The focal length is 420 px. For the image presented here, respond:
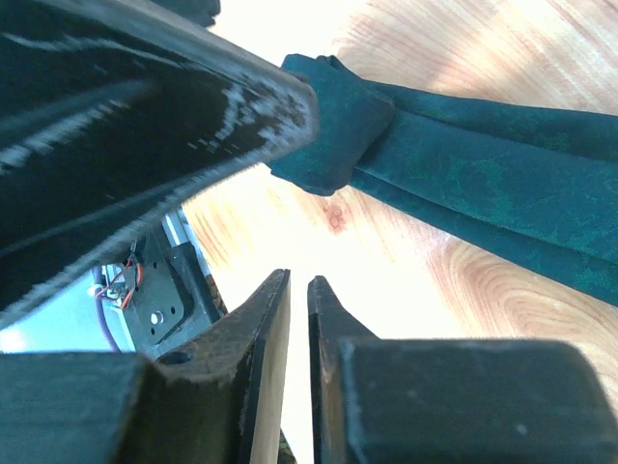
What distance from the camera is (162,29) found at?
63 mm

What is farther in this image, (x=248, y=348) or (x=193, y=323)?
(x=193, y=323)

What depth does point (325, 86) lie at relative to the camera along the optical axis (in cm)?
15.6

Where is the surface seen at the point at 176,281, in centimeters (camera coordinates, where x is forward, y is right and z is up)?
(31.7, -10.1, -3.8)

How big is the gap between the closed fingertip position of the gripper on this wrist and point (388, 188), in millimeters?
70

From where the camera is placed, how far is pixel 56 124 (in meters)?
0.07

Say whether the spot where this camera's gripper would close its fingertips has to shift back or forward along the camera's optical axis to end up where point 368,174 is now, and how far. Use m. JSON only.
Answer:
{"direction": "forward", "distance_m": 0.044}

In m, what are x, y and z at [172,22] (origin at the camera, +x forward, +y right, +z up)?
(0.065, -0.022, 0.033)

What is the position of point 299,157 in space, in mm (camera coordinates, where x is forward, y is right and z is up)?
(158, -3, 29)

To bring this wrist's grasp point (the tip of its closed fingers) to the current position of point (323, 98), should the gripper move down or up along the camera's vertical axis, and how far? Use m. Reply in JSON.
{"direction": "up", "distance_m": 0.068}

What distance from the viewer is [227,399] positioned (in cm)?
5.6

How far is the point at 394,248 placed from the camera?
0.651 ft

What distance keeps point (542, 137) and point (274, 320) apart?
117 millimetres

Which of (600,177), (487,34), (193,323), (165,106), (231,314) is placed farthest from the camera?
(193,323)

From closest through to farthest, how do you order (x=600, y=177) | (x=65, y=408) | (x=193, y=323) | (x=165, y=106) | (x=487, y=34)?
(x=65, y=408)
(x=165, y=106)
(x=600, y=177)
(x=487, y=34)
(x=193, y=323)

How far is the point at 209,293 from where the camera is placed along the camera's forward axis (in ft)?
1.02

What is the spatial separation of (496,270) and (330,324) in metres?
0.10

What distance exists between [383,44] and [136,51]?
15.5 centimetres

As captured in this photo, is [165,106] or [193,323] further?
[193,323]

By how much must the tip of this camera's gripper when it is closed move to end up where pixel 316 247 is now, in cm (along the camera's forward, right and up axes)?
(8.1, 0.8, 0.8)

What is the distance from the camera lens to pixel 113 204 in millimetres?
78

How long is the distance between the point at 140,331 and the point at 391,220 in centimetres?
26.0

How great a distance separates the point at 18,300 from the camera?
7.3 cm

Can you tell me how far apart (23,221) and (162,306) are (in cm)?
27.3

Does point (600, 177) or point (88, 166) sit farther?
point (600, 177)

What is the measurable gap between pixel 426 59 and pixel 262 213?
12.9cm

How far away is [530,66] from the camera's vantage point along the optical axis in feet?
0.50
